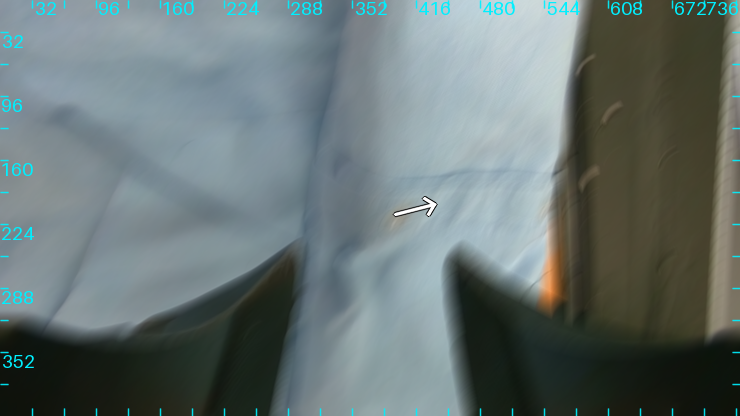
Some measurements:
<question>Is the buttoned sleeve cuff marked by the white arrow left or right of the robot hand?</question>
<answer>right</answer>
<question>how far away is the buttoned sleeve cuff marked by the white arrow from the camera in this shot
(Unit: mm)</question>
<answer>166</answer>
